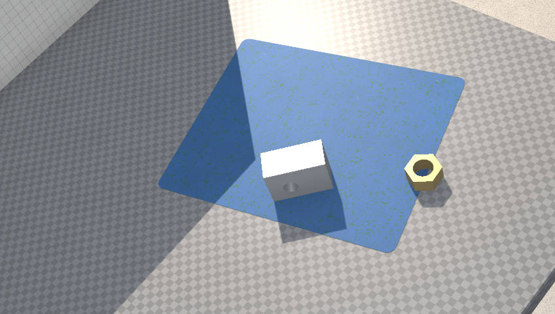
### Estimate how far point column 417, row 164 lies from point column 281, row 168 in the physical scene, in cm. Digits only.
16.1

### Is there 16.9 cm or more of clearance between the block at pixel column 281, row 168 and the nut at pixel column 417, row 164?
no

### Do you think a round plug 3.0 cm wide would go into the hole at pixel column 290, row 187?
no

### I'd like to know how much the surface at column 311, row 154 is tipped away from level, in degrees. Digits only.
0

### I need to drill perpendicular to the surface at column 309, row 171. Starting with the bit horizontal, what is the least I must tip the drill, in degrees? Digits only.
1

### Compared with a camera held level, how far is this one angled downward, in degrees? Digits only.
52

